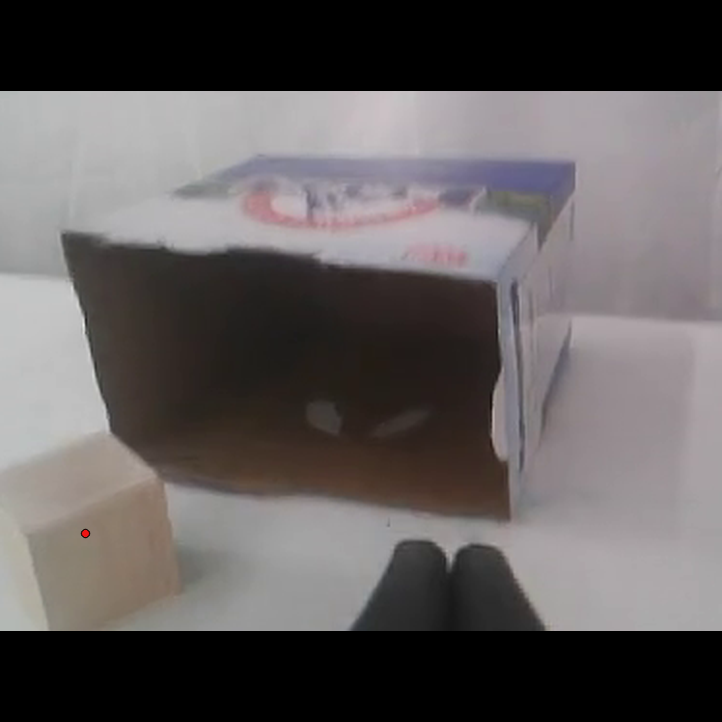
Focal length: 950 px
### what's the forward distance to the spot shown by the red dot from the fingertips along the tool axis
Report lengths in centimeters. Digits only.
26.2

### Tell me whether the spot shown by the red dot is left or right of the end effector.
left

